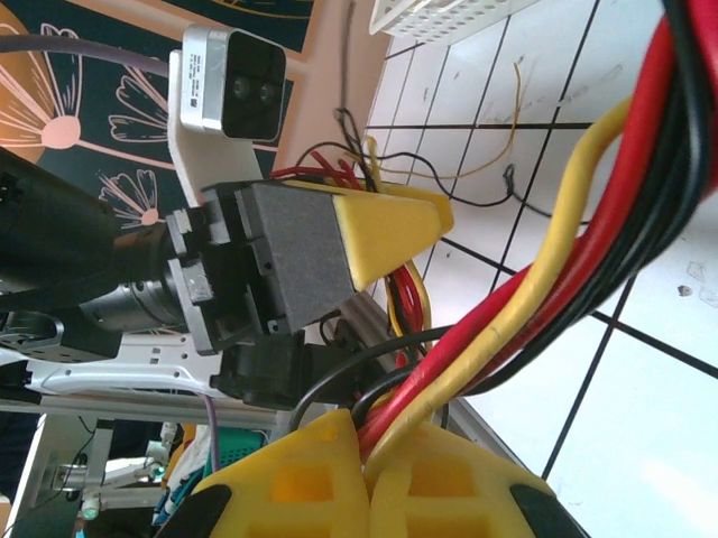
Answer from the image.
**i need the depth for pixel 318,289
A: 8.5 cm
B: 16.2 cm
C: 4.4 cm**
B

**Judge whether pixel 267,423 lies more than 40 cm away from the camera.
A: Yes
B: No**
A

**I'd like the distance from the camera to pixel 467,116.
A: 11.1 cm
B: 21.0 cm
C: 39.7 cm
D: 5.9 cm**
C

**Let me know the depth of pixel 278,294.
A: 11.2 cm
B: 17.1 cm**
B

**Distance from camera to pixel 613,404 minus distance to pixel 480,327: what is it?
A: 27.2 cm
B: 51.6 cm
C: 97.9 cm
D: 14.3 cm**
D

